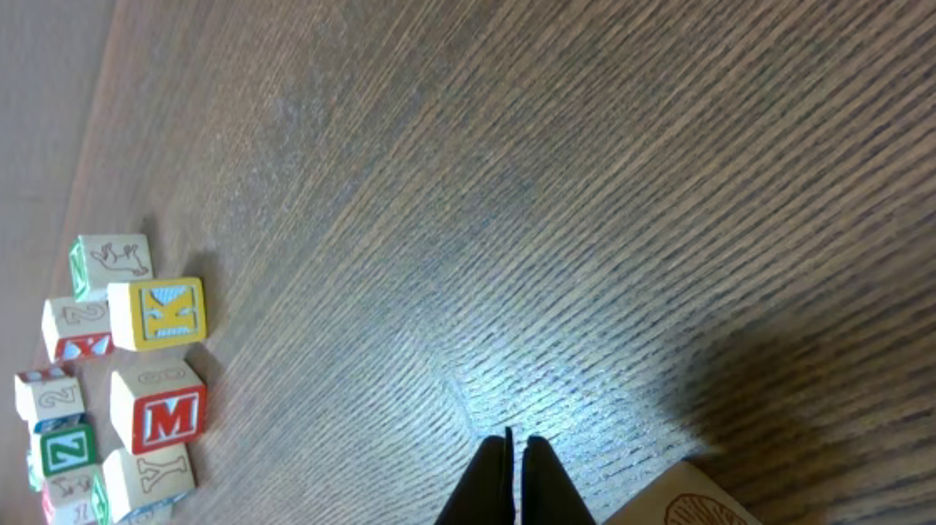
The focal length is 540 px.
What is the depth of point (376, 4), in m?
0.157
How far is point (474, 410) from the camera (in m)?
0.141
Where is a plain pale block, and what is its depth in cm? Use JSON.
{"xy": [109, 257], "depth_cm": 27.9}
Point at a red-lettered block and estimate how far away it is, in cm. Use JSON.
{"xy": [157, 389], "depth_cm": 24.0}
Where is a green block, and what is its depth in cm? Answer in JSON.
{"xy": [67, 442], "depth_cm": 38.6}
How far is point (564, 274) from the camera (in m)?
0.121
